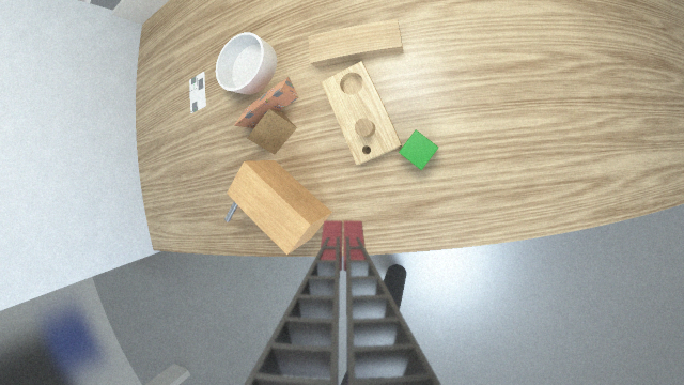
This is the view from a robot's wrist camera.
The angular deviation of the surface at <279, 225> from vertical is 90 degrees.
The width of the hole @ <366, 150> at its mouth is 13 millimeters.
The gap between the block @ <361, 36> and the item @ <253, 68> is 75 millimeters.
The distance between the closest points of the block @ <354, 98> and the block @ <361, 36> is 13 millimeters.
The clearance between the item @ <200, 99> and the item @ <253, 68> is 82 millimeters.
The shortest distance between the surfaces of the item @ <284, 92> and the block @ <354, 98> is 51 millimeters.
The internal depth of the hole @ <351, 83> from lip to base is 18 millimeters.
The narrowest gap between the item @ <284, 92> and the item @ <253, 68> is 11 millimeters.
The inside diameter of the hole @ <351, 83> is 36 millimeters.
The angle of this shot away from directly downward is 19 degrees.
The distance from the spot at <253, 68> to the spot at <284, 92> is 125 millimeters.
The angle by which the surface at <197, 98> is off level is 0 degrees.
